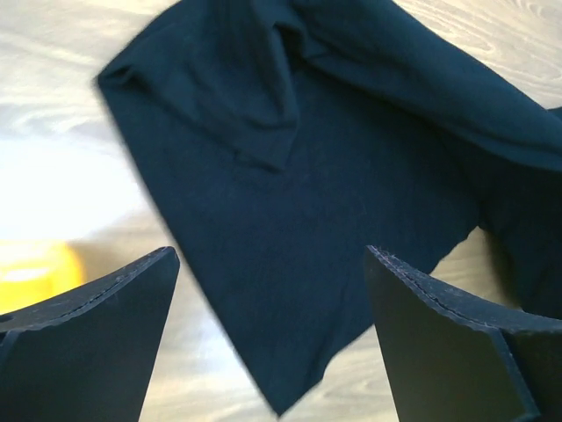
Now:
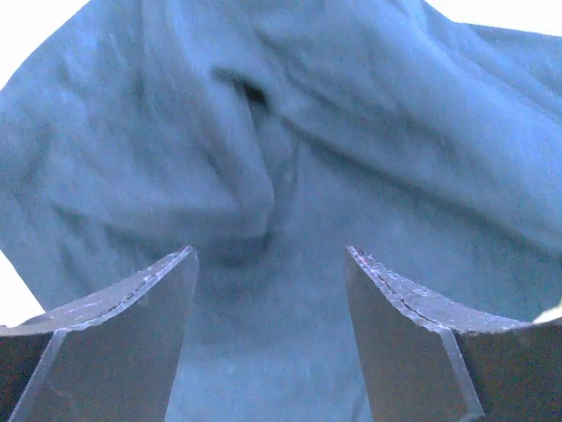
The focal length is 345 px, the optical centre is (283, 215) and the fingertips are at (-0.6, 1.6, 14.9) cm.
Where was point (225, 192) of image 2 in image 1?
[273, 111]
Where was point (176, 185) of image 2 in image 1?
[246, 100]
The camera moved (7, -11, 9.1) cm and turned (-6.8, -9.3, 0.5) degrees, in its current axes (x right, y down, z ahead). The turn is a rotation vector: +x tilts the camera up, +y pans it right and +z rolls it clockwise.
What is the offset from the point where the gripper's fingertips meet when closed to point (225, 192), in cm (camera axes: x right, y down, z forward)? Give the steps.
In image 1: (273, 111)
Lens distortion: small
Without the rotation = (273, 111) rotated by (6.8, 9.3, -0.5) degrees = (329, 63)
Disparity in y = 63 - 192 = -129 px
Pixels from centre = 63 - 215 = -152 px
Depth = (focal length * move down - pixels from centre * move ahead) / disparity = (345 * (-11) - (-152) * 9.1) / (-129) = (-3795 - (-1383.2)) / (-129) = -2411.8 / (-129) = 18.7 cm
Right of the camera = (x - centre x) * depth / focal length = (225 - 283) * 18.7 / 345 = -3.1 cm
Down from the camera = (y - centre y) * depth / focal length = (192 - 215) * 18.7 / 345 = -1.2 cm
From the fingertips = (right, down, depth) - fingertips = (-3.1, -1.2, 18.7) - (-0.6, 1.6, 14.9) = (-2.5, -2.8, 3.8) cm
Between the fingers? no
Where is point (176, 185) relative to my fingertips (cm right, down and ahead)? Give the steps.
In image 1: (246, 100)
Lens distortion: small
Without the rotation = (246, 100) rotated by (6.8, 9.3, -0.5) degrees = (301, 53)
Disparity in y = 53 - 185 = -132 px
Pixels from centre = 53 - 215 = -162 px
Depth = (focal length * move down - pixels from centre * move ahead) / disparity = (345 * (-11) - (-162) * 9.1) / (-132) = (-3795 - (-1474.2)) / (-132) = -2320.8 / (-132) = 17.6 cm
Right of the camera = (x - centre x) * depth / focal length = (176 - 283) * 17.6 / 345 = -5.5 cm
Down from the camera = (y - centre y) * depth / focal length = (185 - 215) * 17.6 / 345 = -1.5 cm
From the fingertips = (right, down, depth) - fingertips = (-5.5, -1.5, 17.6) - (-0.6, 1.6, 14.9) = (-4.9, -3.1, 2.7) cm
Between the fingers? no
